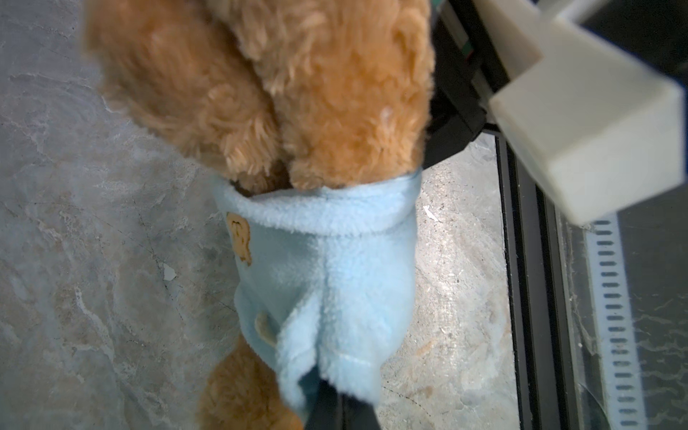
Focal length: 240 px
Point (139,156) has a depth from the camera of 31 cm.
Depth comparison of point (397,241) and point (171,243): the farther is point (171,243).
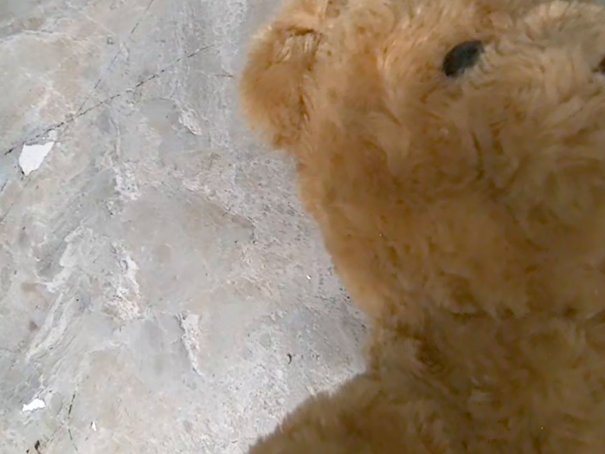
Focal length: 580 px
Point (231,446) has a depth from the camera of 24 cm.
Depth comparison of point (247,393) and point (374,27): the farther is point (247,393).
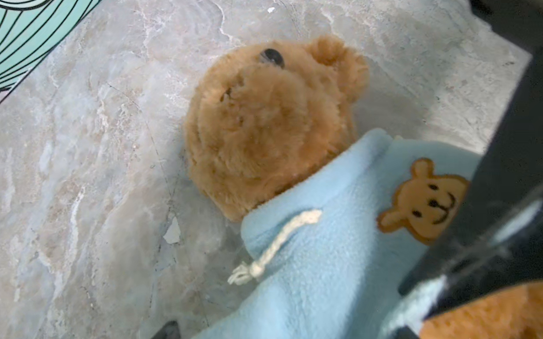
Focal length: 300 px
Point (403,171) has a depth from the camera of 14 cm.
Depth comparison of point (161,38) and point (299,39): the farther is point (161,38).
